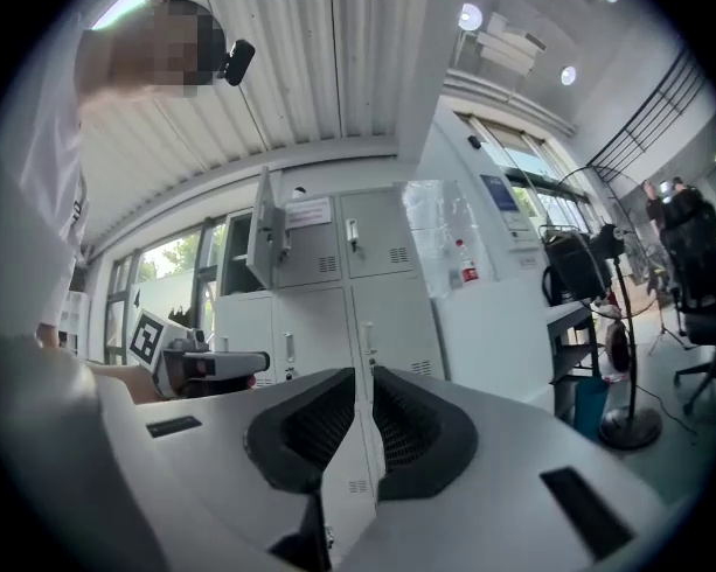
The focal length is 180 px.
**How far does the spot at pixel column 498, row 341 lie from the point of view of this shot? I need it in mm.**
553 millimetres

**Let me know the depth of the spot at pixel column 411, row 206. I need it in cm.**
83.8 centimetres

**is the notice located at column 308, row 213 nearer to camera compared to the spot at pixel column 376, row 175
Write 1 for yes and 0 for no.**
1

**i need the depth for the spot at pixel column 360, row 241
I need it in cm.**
72.2 centimetres

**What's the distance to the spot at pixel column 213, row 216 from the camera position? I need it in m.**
1.602 metres

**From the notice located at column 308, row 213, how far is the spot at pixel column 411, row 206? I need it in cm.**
51.5 centimetres

